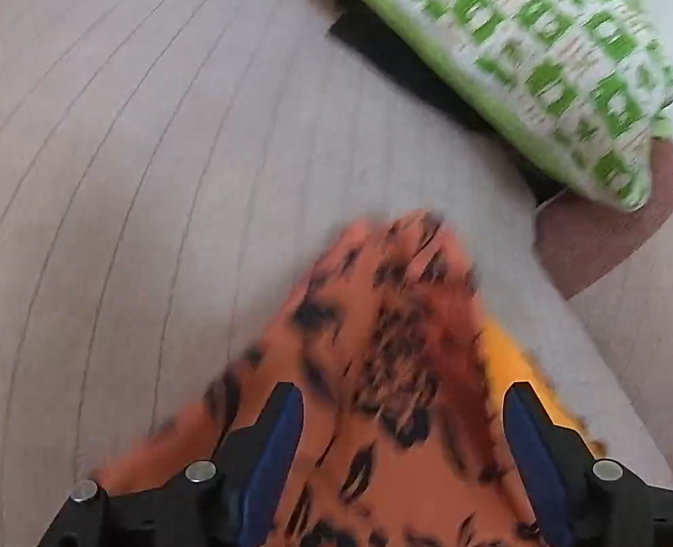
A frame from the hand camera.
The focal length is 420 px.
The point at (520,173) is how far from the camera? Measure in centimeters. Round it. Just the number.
47
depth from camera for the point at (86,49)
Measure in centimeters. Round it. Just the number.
22
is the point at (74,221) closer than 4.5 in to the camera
no
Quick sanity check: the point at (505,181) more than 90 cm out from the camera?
no
